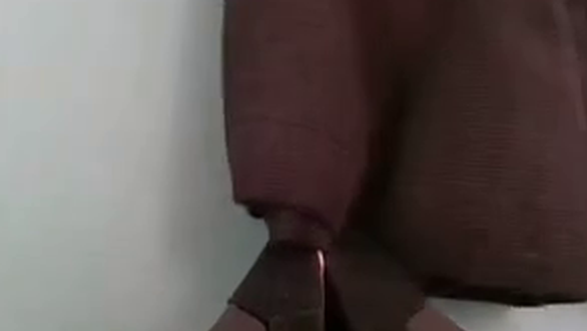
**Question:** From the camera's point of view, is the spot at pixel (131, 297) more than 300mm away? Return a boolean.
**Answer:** False

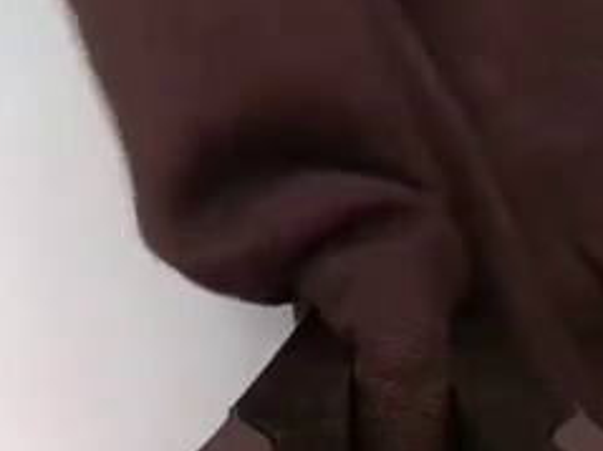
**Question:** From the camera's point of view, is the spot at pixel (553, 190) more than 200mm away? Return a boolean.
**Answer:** False

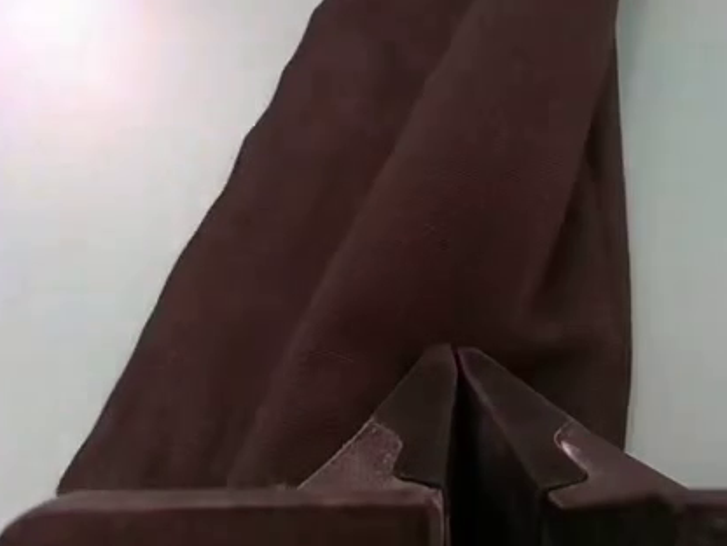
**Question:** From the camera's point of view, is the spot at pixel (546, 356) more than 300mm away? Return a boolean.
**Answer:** False

